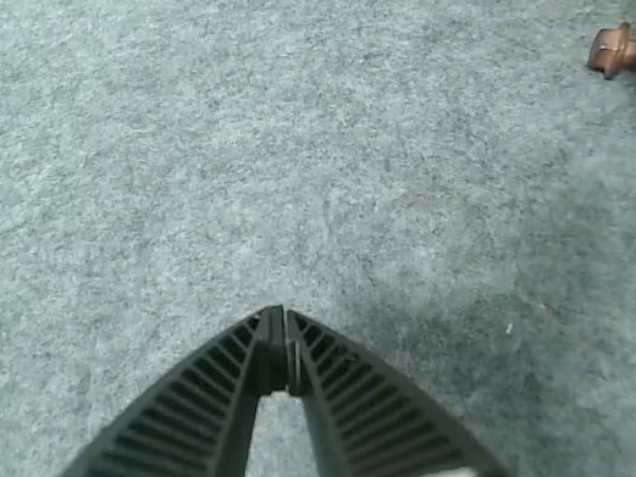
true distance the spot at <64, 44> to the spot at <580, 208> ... 26.2 cm
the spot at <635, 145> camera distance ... 21.2 cm
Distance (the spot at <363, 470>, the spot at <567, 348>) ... 13.3 cm
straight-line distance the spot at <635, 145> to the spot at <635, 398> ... 9.4 cm
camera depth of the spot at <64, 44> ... 29.1 cm
